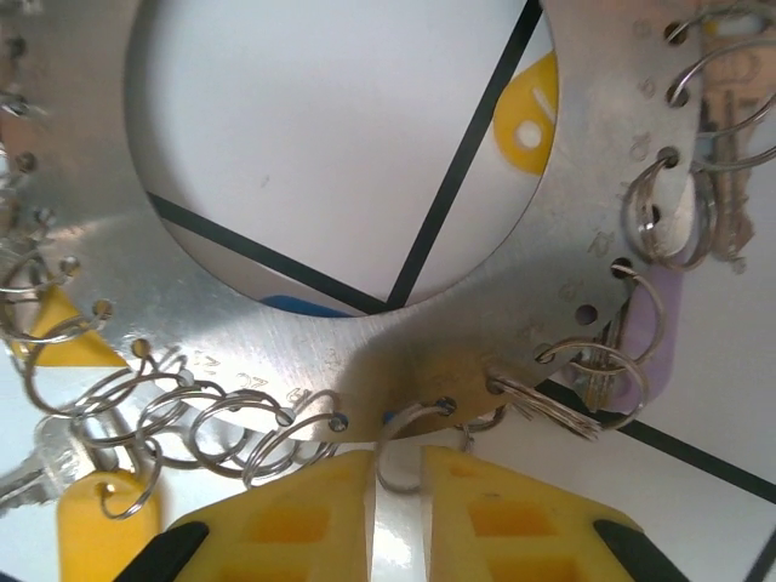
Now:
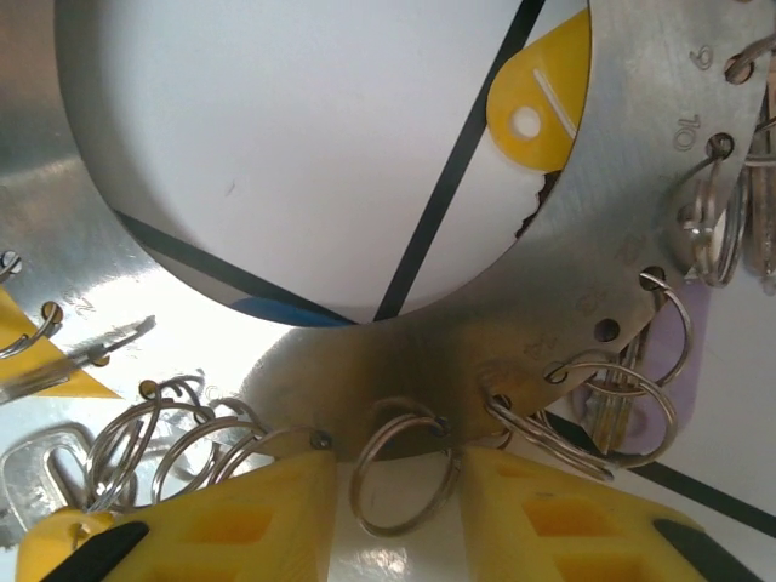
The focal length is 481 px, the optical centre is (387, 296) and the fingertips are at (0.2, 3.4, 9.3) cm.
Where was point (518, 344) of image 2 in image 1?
[510, 330]
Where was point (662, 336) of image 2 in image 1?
[638, 318]
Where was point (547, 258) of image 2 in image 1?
[531, 254]
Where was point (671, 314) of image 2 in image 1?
[643, 297]
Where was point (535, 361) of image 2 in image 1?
[526, 344]
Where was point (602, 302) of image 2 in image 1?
[580, 290]
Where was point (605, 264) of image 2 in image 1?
[580, 258]
